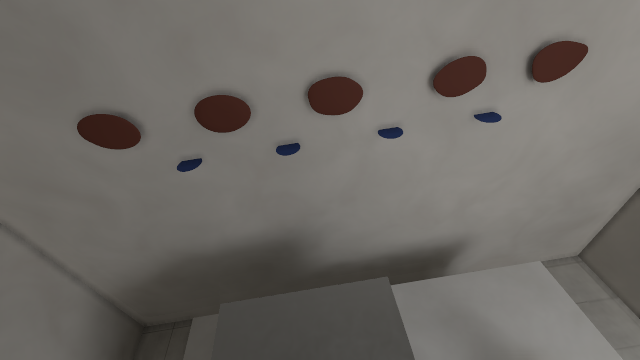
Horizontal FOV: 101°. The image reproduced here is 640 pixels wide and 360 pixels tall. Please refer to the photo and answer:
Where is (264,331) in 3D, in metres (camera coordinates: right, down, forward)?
(-0.207, 0.566, 1.000)

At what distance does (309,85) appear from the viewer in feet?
3.437

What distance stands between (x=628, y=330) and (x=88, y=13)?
3307 millimetres

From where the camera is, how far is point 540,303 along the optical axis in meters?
1.293

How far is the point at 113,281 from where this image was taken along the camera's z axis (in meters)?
1.730

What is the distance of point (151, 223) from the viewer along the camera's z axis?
56.45 inches

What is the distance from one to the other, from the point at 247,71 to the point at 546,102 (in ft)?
4.337

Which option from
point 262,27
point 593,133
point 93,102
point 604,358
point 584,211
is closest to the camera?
point 262,27

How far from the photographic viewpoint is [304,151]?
49.01 inches

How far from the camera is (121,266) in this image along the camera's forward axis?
5.382ft

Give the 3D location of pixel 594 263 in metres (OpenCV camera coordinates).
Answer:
(2.134, 0.649, 2.079)

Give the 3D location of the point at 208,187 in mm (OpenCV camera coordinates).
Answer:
(-550, 37, 1319)

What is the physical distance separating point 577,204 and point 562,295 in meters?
0.781

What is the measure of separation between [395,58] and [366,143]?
1.252 ft

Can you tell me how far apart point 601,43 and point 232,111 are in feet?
4.898

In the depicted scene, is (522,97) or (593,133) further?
(593,133)

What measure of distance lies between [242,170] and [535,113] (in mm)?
1404

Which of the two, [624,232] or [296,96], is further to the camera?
[624,232]

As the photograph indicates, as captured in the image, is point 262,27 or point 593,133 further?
point 593,133

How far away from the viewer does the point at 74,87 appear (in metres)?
0.958

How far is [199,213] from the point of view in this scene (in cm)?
142.6

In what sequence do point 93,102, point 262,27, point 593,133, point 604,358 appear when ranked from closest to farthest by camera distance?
point 262,27, point 93,102, point 604,358, point 593,133

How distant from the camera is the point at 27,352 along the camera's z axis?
52.91 inches
